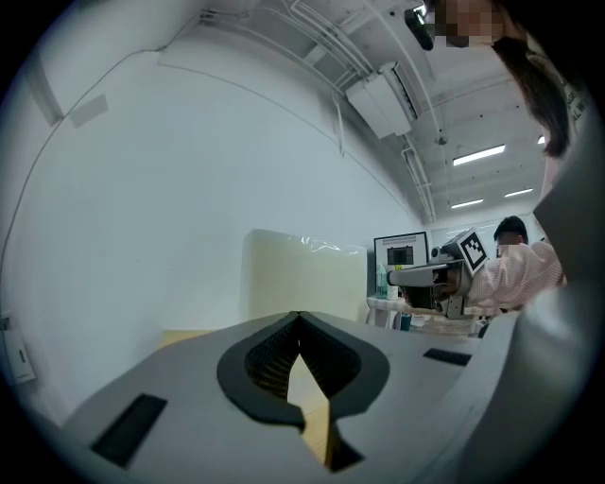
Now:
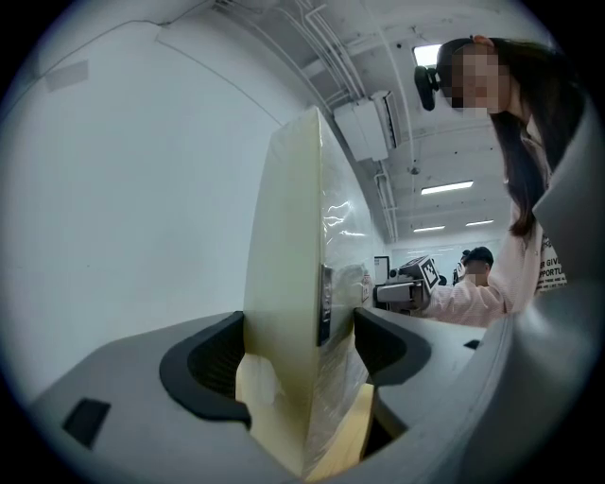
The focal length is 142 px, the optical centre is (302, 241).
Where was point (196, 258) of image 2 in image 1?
[236, 245]
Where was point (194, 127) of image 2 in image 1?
[216, 131]
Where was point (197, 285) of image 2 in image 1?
[238, 269]
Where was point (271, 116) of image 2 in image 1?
[285, 109]
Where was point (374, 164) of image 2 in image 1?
[399, 139]
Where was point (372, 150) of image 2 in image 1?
[394, 125]
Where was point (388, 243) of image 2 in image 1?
[427, 223]
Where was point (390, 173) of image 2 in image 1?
[418, 146]
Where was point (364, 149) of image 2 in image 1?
[385, 125]
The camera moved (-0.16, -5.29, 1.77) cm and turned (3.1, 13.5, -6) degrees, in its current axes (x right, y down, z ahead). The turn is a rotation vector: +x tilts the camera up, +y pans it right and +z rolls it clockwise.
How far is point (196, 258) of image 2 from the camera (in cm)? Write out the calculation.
Same point in image 1: (236, 245)
Lens distortion: too large to triangulate
Depth by eye ~ 45.5 cm
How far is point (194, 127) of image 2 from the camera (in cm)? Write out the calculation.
Same point in image 1: (216, 131)
Lens distortion: too large to triangulate
Depth by eye ~ 43.1 cm
